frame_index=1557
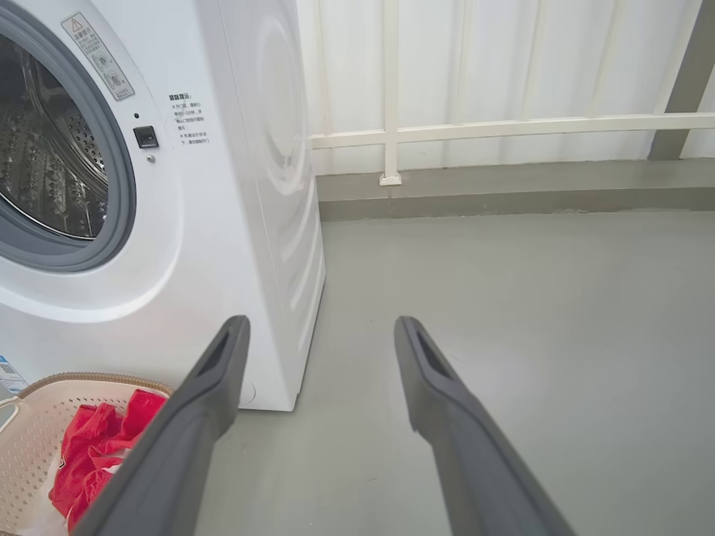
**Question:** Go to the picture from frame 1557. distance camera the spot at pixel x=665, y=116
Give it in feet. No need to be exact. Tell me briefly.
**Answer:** Approximately 4 ft.

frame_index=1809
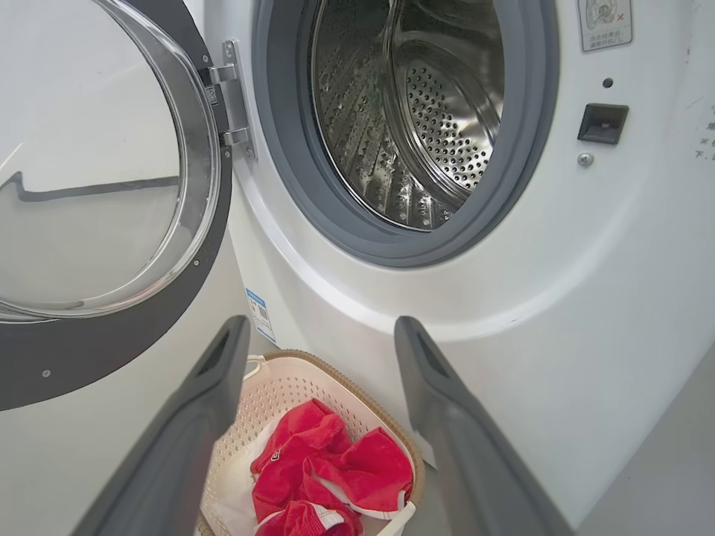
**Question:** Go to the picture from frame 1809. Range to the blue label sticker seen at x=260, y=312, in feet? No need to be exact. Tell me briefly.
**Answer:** Somewhere near 2 ft.

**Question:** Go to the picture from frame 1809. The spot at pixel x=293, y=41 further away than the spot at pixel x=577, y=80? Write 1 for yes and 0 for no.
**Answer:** 1

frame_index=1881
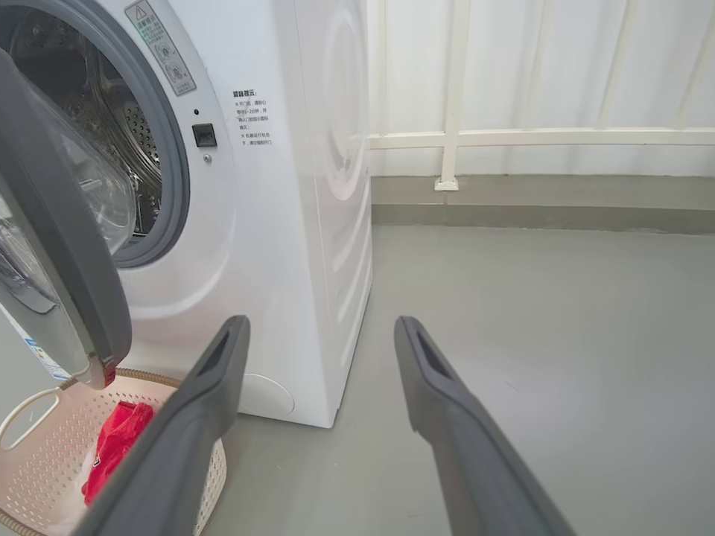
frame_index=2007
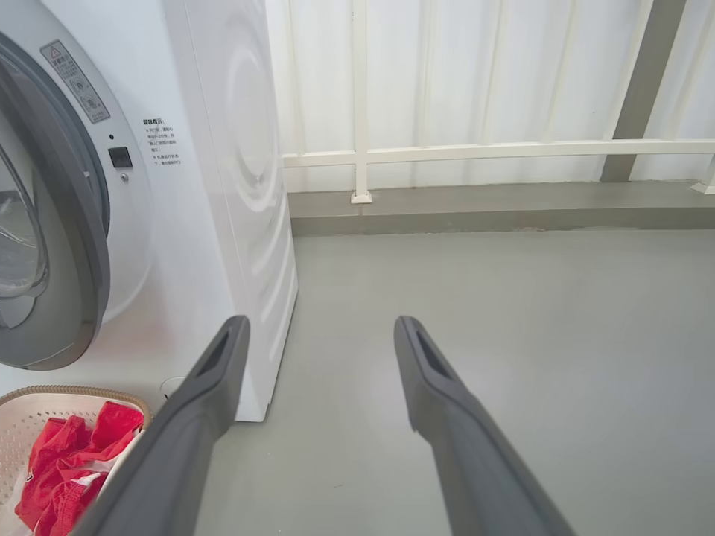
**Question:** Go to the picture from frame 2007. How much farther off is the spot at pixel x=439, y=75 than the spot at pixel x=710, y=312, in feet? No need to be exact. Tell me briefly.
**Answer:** Close to 1 ft.

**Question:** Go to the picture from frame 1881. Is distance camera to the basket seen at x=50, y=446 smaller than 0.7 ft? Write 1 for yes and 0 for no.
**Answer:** 0

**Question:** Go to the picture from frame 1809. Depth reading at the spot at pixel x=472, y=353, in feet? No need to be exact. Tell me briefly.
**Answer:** Looks like 1 ft.

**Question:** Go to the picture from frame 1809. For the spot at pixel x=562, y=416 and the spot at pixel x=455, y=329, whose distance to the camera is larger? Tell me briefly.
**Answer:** Looks like the spot at pixel x=455, y=329.

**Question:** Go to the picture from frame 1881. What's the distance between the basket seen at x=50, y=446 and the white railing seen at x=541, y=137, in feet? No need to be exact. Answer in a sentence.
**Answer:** I'd say 5 ft.

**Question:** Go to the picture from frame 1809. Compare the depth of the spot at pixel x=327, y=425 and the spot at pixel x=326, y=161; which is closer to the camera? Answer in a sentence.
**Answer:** The spot at pixel x=327, y=425 is closer to the camera.

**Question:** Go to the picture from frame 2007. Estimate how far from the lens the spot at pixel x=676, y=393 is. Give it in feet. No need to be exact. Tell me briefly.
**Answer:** Close to 2 ft.

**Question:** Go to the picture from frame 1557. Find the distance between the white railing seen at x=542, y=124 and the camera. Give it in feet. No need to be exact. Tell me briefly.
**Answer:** 4 ft, roughly.

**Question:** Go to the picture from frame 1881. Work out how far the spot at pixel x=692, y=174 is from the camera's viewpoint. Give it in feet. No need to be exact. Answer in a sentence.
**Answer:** I'd say 4 ft.

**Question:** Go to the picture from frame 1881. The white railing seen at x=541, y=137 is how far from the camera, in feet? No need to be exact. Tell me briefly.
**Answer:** Maybe 4 ft.

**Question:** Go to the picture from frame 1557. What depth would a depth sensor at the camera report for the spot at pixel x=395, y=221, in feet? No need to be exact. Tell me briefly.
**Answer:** Close to 4 ft.

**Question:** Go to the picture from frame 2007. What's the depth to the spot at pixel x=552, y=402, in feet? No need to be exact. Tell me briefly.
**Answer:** Looks like 2 ft.

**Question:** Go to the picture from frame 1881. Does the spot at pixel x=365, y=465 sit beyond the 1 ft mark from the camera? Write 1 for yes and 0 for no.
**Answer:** 1

